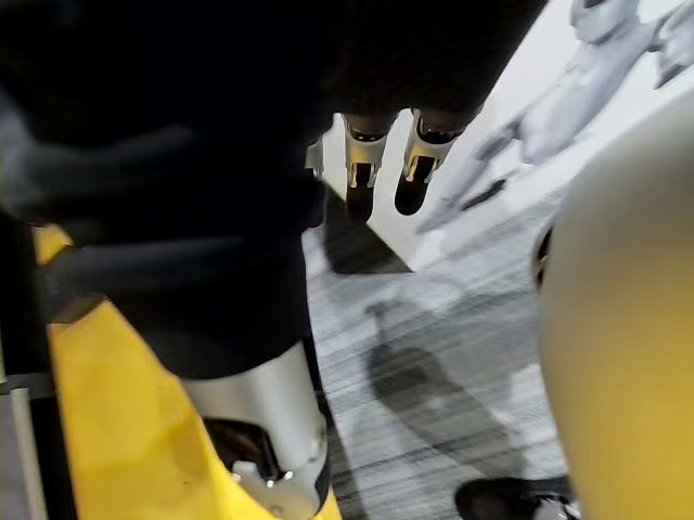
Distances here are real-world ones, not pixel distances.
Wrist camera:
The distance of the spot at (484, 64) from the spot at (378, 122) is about 4.9 centimeters.
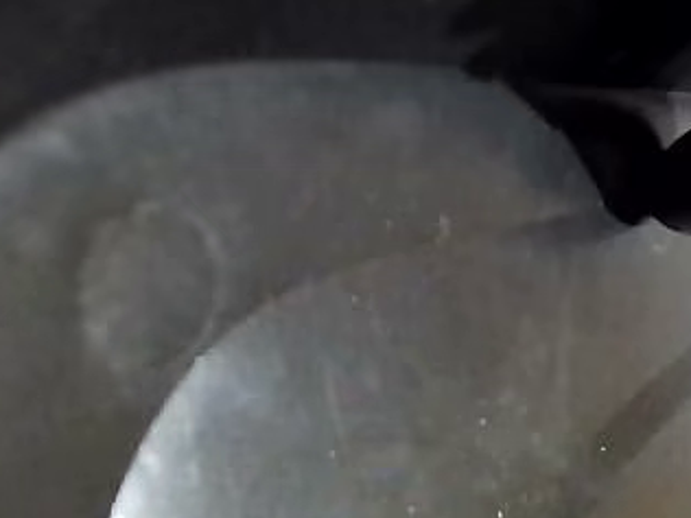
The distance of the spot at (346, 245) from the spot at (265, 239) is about 1.1 centimeters.
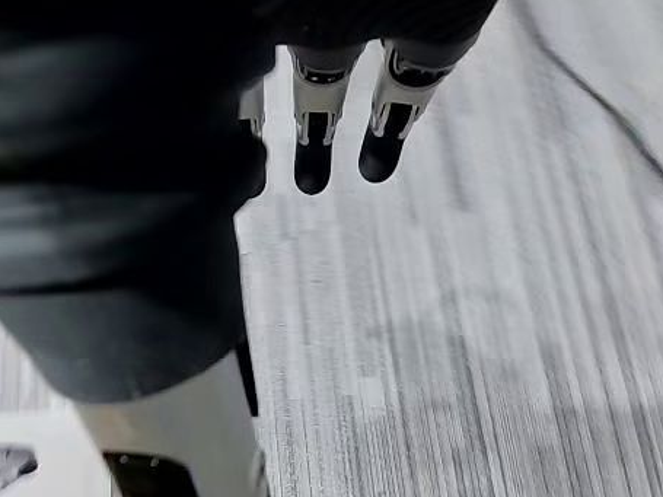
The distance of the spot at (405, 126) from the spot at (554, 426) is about 51.3 centimeters.
